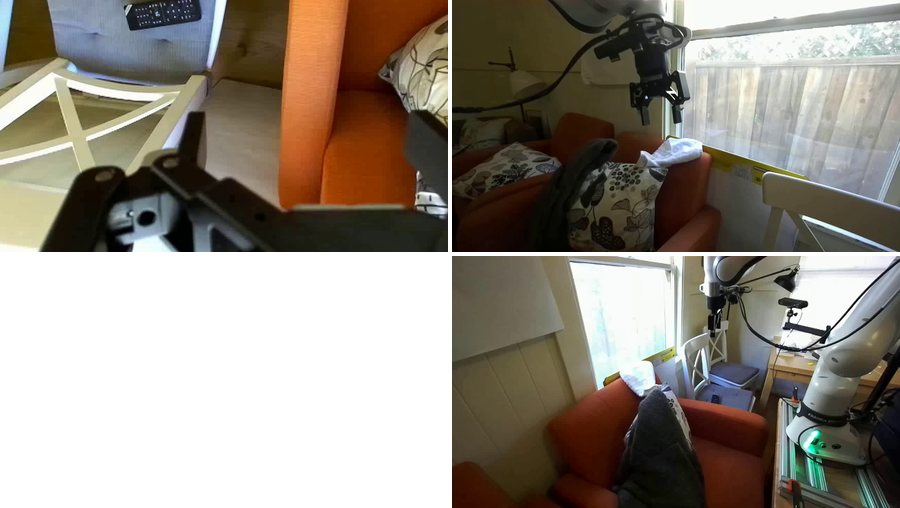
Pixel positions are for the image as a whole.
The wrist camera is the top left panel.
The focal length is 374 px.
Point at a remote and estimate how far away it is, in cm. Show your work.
Position in the image: (162, 12)
Endpoints: (126, 19), (199, 6)
Apparent size = sqrt((199 - 126)^2 + (19 - 6)^2) = 74 px
True size ≈ 15.8 cm
Depth = focal length * true size / apparent size = 374 * 15.8 / 74 = 79.9 cm
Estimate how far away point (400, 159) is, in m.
0.576
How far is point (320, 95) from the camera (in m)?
0.585
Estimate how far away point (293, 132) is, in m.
0.626
